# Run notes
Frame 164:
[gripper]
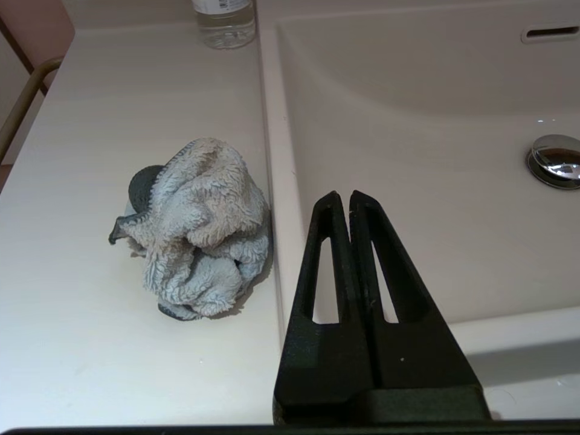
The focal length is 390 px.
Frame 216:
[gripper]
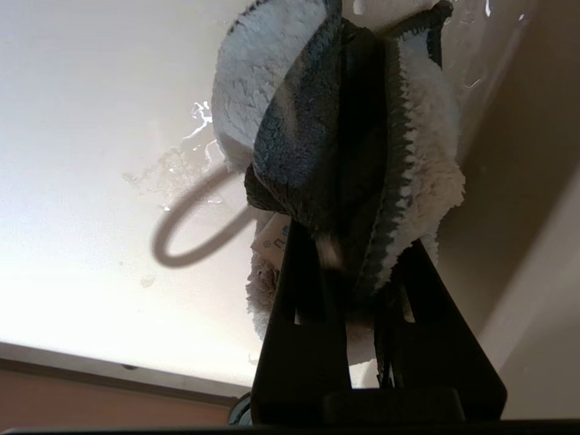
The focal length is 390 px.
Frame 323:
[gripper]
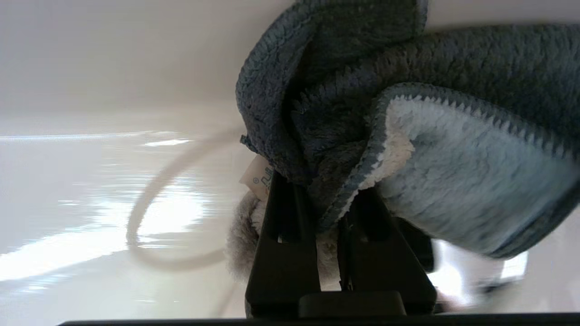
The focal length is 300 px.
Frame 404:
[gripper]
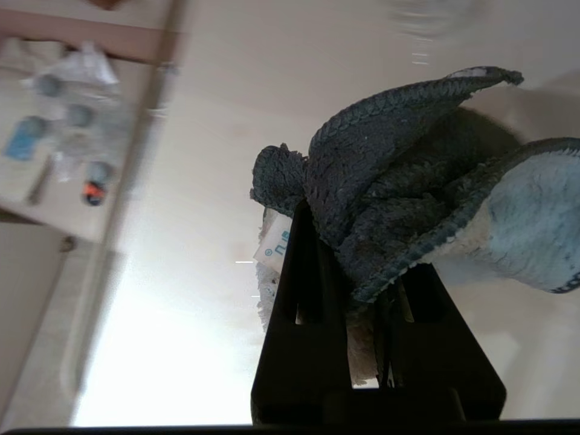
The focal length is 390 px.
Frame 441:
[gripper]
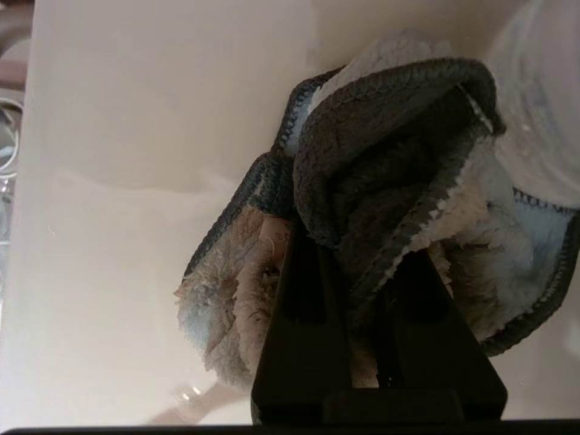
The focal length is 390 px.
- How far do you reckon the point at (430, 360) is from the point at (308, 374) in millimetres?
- 24 mm
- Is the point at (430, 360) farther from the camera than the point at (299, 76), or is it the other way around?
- the point at (299, 76)
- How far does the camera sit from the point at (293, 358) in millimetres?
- 76 mm
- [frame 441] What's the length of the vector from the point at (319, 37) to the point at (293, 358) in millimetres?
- 105 mm
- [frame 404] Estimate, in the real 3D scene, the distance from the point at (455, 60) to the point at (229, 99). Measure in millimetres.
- 184 mm
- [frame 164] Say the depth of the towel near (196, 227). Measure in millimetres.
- 214 mm
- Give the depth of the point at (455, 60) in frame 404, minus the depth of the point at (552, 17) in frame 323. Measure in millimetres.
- 176 mm
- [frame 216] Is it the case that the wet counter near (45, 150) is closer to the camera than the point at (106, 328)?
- yes
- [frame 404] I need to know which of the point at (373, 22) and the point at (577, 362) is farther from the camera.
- the point at (373, 22)
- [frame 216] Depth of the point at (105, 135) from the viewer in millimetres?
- 164 mm
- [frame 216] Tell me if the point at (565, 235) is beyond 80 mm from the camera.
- yes
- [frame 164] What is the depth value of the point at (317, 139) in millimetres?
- 363 mm
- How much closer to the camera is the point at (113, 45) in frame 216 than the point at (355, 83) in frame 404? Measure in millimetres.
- 152 mm
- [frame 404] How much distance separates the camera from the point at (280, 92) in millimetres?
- 327 mm
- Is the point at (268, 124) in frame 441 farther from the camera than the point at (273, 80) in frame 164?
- no
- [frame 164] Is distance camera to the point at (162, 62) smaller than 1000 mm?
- yes
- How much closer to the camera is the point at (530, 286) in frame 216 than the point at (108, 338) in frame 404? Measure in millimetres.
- 217 mm
